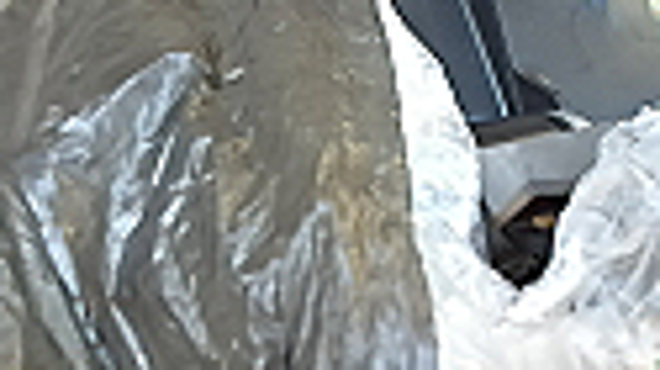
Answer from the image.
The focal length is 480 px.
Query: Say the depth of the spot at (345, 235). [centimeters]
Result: Depth: 12.2 cm.
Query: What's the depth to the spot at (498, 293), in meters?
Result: Close to 0.136 m.
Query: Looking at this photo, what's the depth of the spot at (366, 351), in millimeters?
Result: I'd estimate 116 mm.
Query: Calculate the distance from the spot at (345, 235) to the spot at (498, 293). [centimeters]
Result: That's roughly 5.0 cm.
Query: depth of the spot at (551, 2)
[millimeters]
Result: 514 mm from the camera.
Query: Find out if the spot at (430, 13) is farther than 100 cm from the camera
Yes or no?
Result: no
